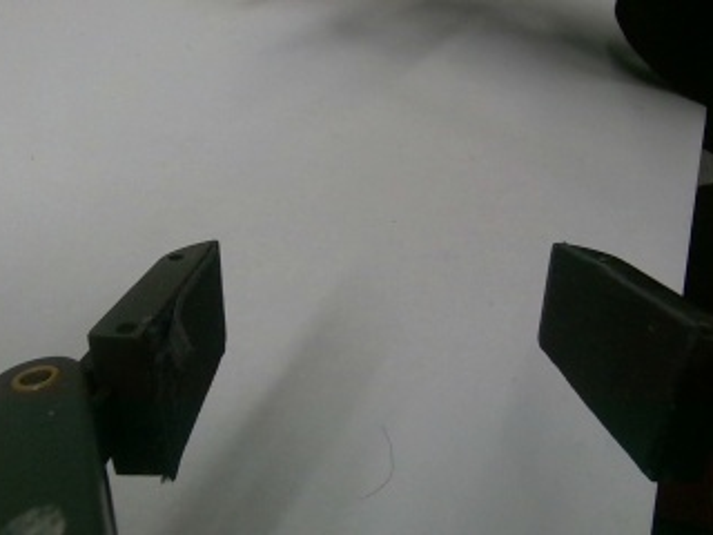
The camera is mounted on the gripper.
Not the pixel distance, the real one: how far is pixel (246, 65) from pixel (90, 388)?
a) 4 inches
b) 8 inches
b)
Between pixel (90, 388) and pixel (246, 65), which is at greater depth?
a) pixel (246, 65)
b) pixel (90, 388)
a)
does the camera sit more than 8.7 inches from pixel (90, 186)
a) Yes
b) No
b)
